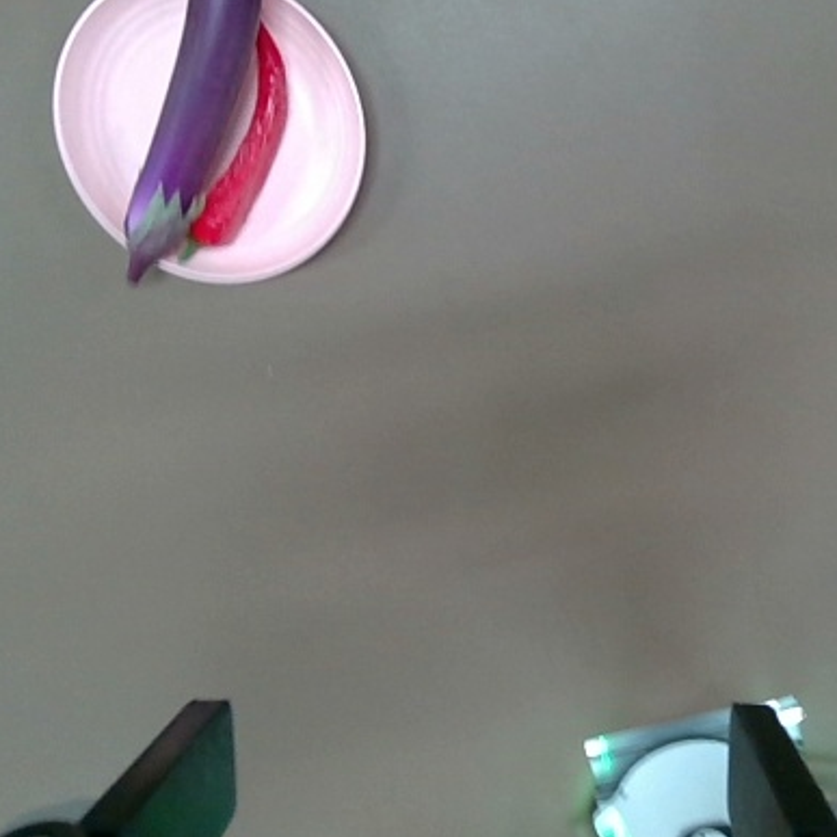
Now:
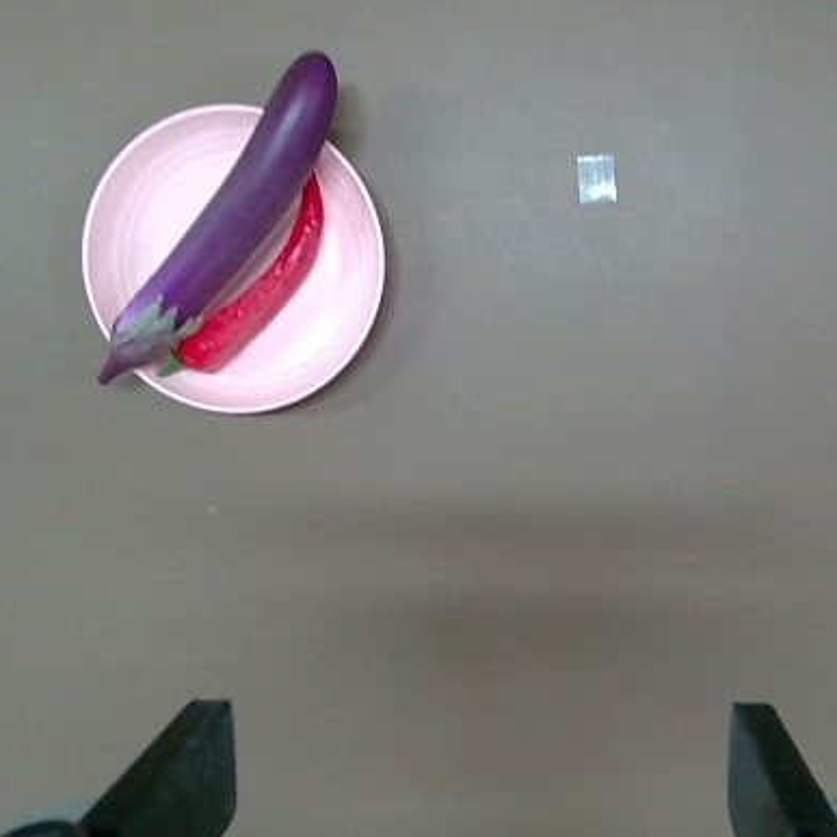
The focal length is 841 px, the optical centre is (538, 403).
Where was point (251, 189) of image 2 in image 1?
[211, 52]
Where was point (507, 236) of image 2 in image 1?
[465, 32]
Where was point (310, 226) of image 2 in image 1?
[273, 74]
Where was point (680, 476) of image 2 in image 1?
[685, 222]
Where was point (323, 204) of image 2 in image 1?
[278, 49]
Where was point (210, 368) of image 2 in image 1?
[226, 242]
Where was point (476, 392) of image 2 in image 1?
[479, 195]
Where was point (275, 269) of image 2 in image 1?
[256, 128]
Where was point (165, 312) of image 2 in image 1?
[169, 199]
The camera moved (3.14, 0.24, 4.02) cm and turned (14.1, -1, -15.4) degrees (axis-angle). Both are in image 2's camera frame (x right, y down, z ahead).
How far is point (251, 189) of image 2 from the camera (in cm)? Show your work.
Same point in image 1: (211, 52)
Lens distortion: small
With the camera's turn undone = (211, 52) rotated by (-14.1, 1, 15.4) degrees = (322, 211)
Shift in x = 322 − 251 = 71 px
Pixels from centre = 322 − 538 = -216 px
Depth = (focal length × move right − pixels from centre × move ahead) ÷ shift = (841 × 3.14 − (-216) × 4.02) ÷ 71 = (2640.74 − (-868.32)) ÷ 71 = 3509.06 ÷ 71 = 49.4 cm
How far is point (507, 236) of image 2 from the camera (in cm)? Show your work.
Same point in image 1: (465, 32)
Lens distortion: small
With the camera's turn undone = (465, 32) rotated by (-14.1, 1, 15.4) degrees = (552, 254)
Shift in x = 552 − 507 = 45 px
Pixels from centre = 552 − 538 = 14 px
Depth = (focal length × move right − pixels from centre × move ahead) ÷ shift = (841 × 3.14 − 14 × 4.02) ÷ 45 = (2640.74 − 56.28) ÷ 45 = 2584.46 ÷ 45 = 57.4 cm
